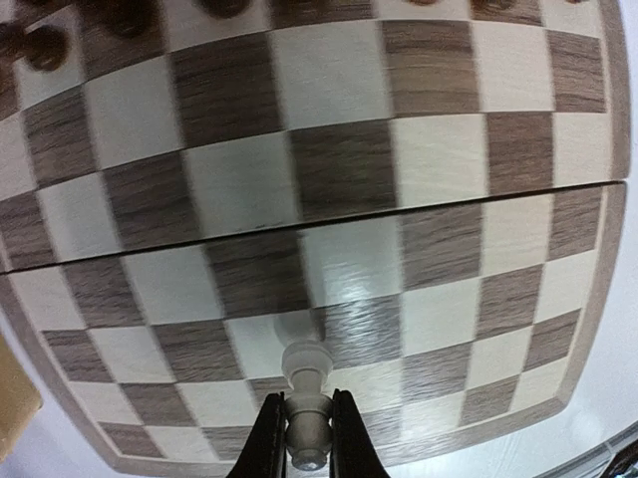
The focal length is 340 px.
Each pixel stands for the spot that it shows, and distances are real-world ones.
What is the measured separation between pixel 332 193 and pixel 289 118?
25 mm

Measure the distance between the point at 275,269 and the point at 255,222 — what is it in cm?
1.7

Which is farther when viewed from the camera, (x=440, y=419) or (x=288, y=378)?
(x=440, y=419)

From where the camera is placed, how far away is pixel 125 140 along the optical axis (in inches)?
3.60

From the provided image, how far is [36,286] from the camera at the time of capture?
10.7cm

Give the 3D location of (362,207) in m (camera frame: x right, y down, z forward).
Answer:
(0.016, -0.008, 0.101)

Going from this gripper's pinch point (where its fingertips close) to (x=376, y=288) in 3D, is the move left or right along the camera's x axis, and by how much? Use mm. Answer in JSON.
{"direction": "right", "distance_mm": 22}

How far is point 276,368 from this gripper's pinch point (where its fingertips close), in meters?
0.031

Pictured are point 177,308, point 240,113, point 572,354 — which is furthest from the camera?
point 572,354

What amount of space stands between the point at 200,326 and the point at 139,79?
8.5 centimetres

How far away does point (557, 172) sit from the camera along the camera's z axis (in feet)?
0.324

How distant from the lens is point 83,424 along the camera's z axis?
0.137 meters

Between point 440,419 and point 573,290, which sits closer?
point 573,290

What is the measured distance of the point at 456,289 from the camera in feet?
0.369

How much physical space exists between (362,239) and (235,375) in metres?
0.072

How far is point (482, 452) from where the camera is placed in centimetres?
19.2

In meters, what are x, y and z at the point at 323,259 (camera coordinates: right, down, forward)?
(0.004, 0.008, 0.107)

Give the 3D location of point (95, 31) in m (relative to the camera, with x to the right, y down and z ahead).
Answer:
(-0.067, -0.064, 0.079)

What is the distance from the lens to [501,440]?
0.189 m

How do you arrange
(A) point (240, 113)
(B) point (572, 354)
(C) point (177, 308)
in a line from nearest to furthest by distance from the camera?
1. (A) point (240, 113)
2. (C) point (177, 308)
3. (B) point (572, 354)

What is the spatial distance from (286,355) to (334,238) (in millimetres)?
42

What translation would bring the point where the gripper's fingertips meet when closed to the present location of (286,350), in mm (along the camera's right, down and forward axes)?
(-8, -13, 19)

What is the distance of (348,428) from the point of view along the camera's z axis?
0.228 ft

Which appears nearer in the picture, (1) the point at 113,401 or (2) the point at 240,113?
(2) the point at 240,113

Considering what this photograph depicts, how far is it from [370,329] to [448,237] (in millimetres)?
42

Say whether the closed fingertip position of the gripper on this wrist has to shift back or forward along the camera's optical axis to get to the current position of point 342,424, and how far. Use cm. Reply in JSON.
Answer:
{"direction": "back", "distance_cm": 2.2}

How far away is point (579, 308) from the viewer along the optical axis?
121 mm
